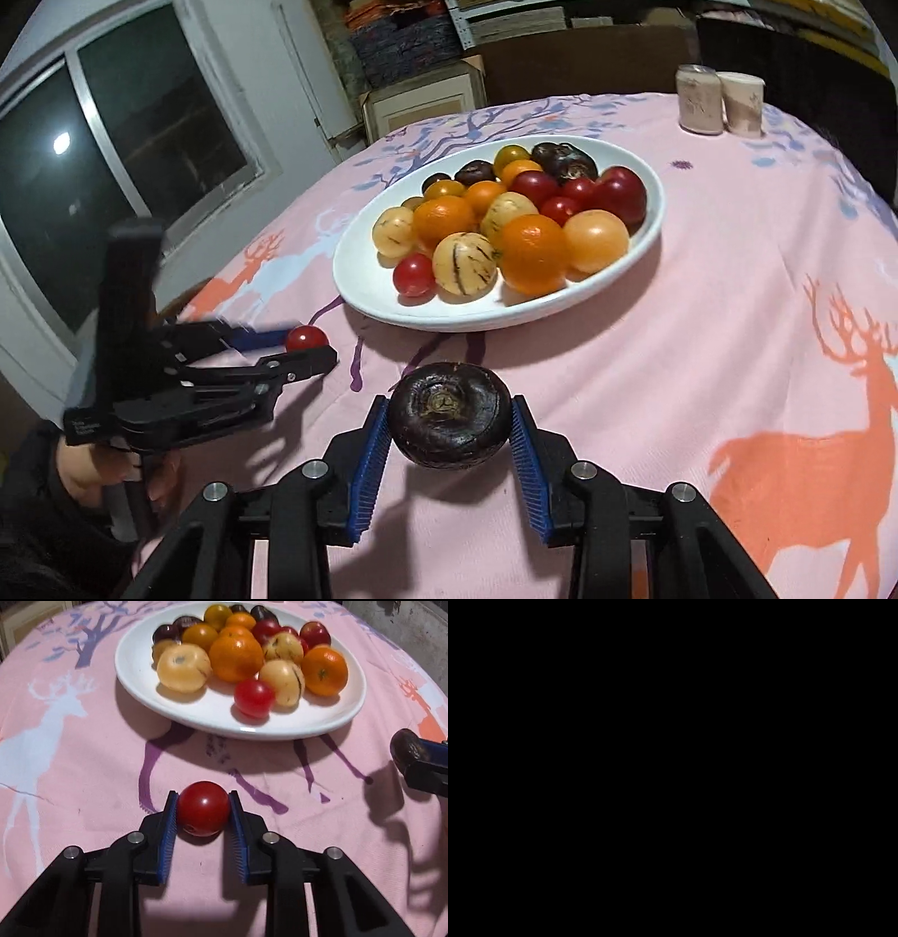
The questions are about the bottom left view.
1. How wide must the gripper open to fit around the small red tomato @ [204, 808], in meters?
0.027 meters.
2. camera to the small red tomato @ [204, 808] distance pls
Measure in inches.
4.0 inches.
